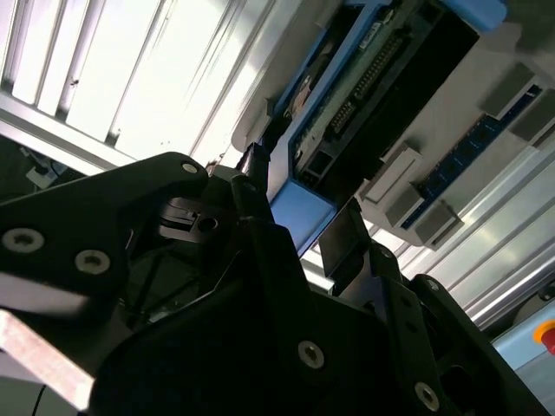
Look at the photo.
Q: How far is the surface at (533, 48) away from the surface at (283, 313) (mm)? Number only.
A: 122
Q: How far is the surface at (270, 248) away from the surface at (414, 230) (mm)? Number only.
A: 262
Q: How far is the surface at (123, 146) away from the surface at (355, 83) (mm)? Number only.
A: 226
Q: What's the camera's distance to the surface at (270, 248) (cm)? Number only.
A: 8.7
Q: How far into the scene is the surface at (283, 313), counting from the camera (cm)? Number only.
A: 7.1
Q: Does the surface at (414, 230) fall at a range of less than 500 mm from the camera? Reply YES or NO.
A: YES
